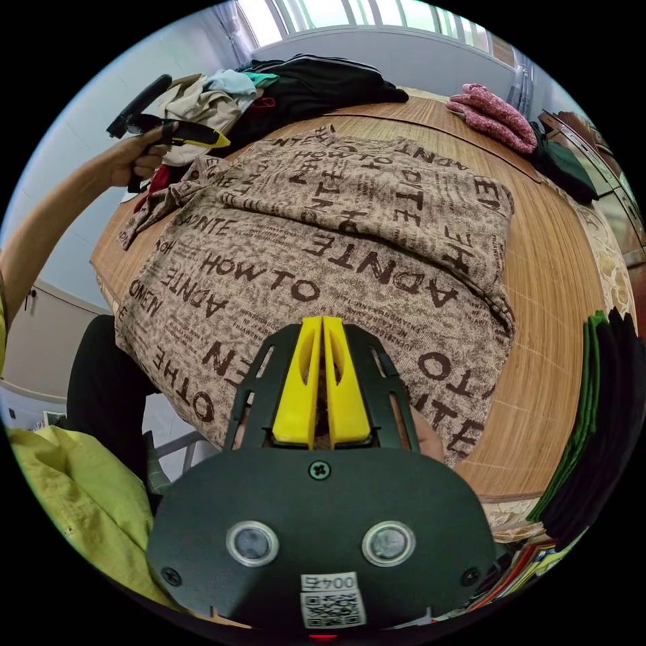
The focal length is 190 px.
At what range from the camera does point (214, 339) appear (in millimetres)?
209

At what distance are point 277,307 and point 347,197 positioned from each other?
0.189m

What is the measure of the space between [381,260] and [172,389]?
32.6cm

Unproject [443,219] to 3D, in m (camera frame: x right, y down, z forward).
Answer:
(0.160, -0.140, 0.192)

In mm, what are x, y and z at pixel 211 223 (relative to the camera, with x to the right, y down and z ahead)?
(-199, -188, 278)

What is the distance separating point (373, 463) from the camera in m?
0.046

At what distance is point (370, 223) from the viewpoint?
0.673 ft

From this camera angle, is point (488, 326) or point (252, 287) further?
point (252, 287)

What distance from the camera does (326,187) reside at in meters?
0.243

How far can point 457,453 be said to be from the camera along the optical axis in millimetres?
119

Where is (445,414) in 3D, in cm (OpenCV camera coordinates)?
(11.7, 8.2, 14.3)

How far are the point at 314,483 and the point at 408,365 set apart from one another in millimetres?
150

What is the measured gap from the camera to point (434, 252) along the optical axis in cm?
17.6

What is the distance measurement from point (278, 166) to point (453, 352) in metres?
0.428

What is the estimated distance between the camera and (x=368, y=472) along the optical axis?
4.4 centimetres

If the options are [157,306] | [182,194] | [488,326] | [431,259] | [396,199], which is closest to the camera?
[488,326]

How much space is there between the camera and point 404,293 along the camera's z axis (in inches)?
7.29

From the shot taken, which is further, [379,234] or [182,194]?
[182,194]

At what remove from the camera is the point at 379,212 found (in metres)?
0.216

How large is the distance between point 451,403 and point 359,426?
0.141 meters

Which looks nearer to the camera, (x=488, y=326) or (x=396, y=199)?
(x=488, y=326)

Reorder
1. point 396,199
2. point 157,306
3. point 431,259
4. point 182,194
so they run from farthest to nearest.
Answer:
1. point 182,194
2. point 157,306
3. point 396,199
4. point 431,259
